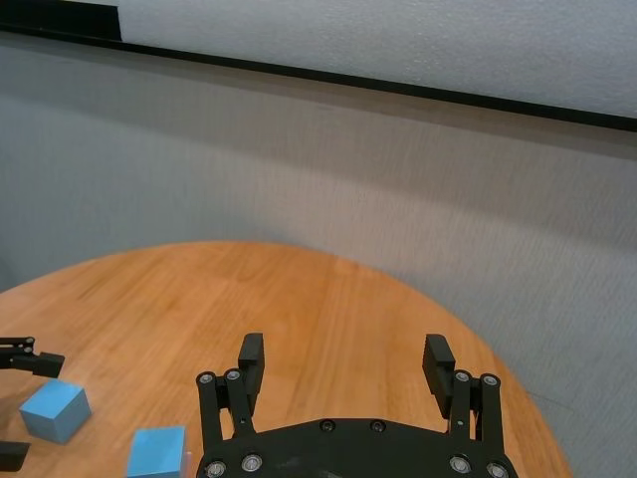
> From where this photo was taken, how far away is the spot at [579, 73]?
352 mm
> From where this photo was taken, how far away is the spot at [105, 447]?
294 mm
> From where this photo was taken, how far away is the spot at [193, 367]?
370 mm
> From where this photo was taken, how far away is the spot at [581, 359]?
478 mm
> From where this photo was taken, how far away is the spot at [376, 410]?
344 mm
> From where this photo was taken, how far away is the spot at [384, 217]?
519 mm
